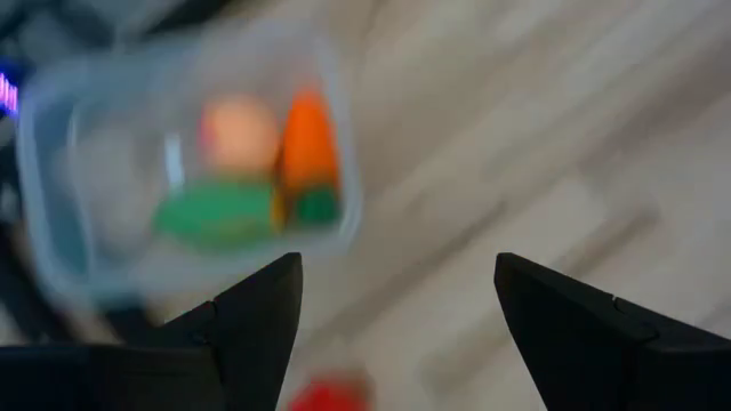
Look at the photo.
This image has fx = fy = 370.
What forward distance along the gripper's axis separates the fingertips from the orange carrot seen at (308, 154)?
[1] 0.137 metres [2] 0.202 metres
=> 1
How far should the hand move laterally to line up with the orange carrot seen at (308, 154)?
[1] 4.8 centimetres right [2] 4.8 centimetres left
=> 2
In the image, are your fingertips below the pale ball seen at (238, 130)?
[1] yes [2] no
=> 1
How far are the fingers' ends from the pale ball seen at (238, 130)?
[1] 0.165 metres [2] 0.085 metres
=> 1
